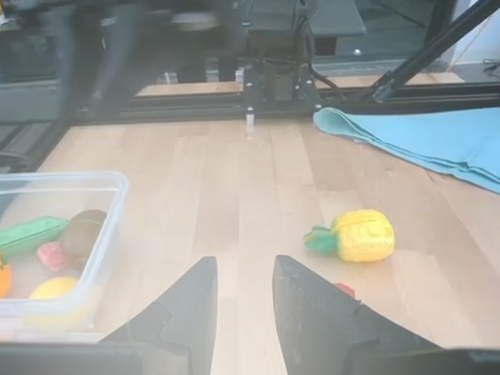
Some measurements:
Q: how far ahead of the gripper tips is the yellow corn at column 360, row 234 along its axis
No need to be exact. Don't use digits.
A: Twenty centimetres.
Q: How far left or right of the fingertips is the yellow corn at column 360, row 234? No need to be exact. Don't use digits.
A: Twelve centimetres to the right.
